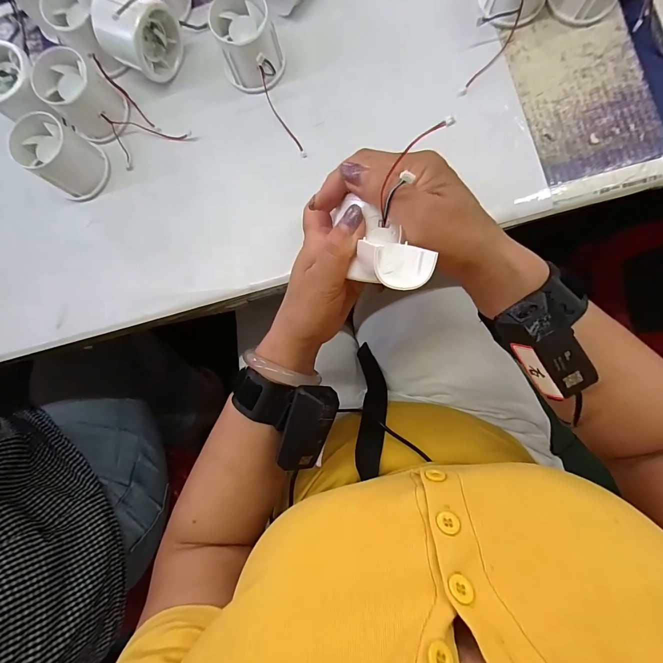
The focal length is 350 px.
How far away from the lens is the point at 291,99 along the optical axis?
1.087 ft

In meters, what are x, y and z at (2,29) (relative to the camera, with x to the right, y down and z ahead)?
(-0.344, -0.315, 0.366)

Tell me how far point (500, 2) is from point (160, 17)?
29.5 centimetres

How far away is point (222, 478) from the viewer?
0.284 meters

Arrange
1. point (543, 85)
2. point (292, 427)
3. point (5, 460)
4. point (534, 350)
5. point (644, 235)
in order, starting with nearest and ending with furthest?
point (534, 350) → point (292, 427) → point (543, 85) → point (5, 460) → point (644, 235)

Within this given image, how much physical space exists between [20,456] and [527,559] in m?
0.545

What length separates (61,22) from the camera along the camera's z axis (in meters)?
0.318

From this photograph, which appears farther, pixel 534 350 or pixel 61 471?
pixel 61 471

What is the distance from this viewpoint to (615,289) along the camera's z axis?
83.5 centimetres

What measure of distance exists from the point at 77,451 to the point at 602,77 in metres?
0.729

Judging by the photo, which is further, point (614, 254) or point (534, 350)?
point (614, 254)

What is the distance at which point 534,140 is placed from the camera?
307mm

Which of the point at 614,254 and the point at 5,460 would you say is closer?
the point at 5,460

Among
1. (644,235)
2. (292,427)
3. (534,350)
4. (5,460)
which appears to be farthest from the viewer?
(644,235)

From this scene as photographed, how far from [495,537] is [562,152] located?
12.29 inches

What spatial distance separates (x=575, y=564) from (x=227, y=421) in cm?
24.6

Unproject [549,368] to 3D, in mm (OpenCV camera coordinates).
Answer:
(131, 22, 211)

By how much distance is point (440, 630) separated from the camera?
16.0cm

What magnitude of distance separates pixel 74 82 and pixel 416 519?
44.3 centimetres

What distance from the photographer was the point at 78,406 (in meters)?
0.508

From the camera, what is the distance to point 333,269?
0.782 ft

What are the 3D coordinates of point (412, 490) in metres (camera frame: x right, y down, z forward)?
(0.050, 0.099, 0.217)

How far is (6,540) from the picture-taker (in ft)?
1.217
